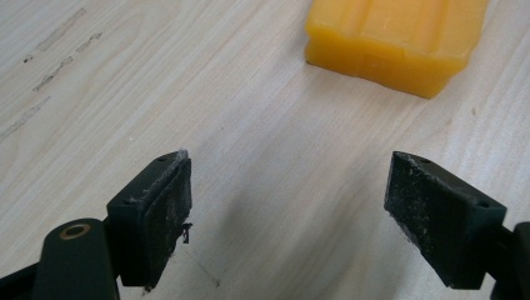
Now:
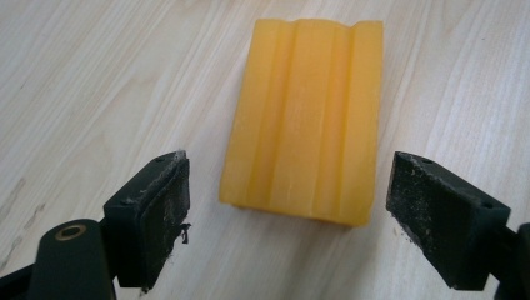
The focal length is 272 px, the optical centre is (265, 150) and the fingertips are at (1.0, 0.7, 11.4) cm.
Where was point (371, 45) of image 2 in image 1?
out of view
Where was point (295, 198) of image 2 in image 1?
[392, 27]
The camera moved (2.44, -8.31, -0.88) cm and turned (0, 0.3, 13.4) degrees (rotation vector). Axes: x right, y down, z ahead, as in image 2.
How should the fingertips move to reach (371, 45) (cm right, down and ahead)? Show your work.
Match in image 1: out of view, so can't triangulate
Estimated depth: about 13.7 cm
Right of the camera = (x - centre x) * depth / focal length = (371 - 265) * 13.7 / 272 = 5.3 cm
Down from the camera = (y - centre y) * depth / focal length = (45 - 150) * 13.7 / 272 = -5.3 cm
From the fingertips = (right, down, depth) - fingertips = (5.3, -5.3, 13.7) - (1.0, 0.7, 11.4) = (4.3, -6.0, 2.3) cm
Between the fingers? no
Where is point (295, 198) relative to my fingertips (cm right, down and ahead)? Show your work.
Match in image 1: (392, 27)
Lens distortion: small
Corrected for the turn = (392, 27) rotated by (0, -0.3, -13.4) degrees = (358, 1)
Parallax in y = 1 - 198 = -197 px
Pixels from centre = 1 - 150 = -149 px
Depth = (focal length * move down - pixels from centre * move ahead) / parallax = (272 * (-8.31) - (-149) * (-0.88)) / (-197) = (-2260.32 - 131.12) / (-197) = -2391.44 / (-197) = 12.1 cm
Right of the camera = (x - centre x) * depth / focal length = (295 - 265) * 12.1 / 272 = 1.3 cm
Down from the camera = (y - centre y) * depth / focal length = (198 - 150) * 12.1 / 272 = 2.1 cm
From the fingertips = (right, down, depth) - fingertips = (1.3, 2.1, 12.1) - (1.0, 0.7, 11.4) = (0.3, 1.4, 0.7) cm
Between the fingers? maybe
